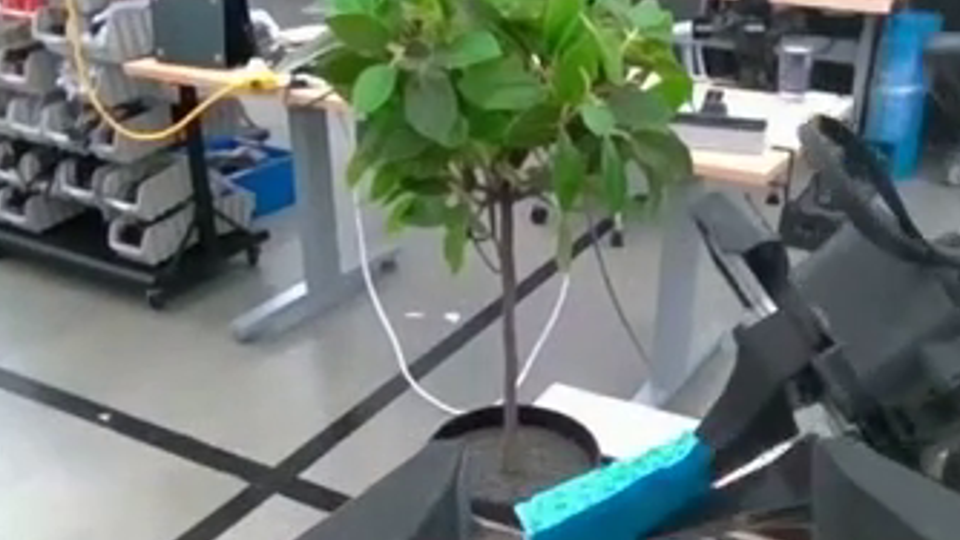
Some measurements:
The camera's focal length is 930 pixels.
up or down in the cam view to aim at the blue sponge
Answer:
down
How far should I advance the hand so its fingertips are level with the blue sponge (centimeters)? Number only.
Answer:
16.8
